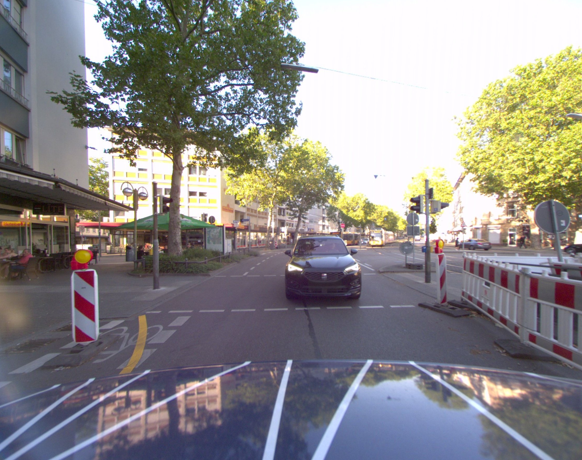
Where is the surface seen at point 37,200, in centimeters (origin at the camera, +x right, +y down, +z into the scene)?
(-1153, -133, 1077)

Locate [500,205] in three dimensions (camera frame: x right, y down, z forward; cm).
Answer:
(3495, -411, 4001)

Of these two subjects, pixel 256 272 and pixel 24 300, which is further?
pixel 256 272

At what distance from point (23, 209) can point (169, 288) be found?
9.42m

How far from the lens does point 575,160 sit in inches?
833

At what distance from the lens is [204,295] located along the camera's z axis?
23.3ft

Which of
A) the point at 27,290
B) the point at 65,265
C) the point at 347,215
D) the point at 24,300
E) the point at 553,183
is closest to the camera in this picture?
the point at 24,300

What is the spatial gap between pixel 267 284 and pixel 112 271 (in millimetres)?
9213

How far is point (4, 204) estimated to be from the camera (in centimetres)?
1008

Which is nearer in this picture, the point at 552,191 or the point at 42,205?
the point at 42,205

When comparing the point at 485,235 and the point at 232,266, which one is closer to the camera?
the point at 232,266

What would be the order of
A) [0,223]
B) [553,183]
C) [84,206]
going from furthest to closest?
1. [553,183]
2. [84,206]
3. [0,223]

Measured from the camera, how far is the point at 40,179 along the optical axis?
781 centimetres

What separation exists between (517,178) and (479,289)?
2982cm

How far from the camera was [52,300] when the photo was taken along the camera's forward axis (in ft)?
21.4

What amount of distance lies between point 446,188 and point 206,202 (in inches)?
1844

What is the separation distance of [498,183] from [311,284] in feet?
104

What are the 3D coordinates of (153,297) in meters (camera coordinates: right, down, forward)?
(-4.05, 1.99, 6.85)

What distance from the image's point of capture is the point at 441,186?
49829mm

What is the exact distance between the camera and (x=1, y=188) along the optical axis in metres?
8.68

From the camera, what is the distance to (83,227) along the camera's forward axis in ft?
79.6

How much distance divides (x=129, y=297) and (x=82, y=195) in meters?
6.47

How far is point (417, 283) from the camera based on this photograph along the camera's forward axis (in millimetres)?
8144
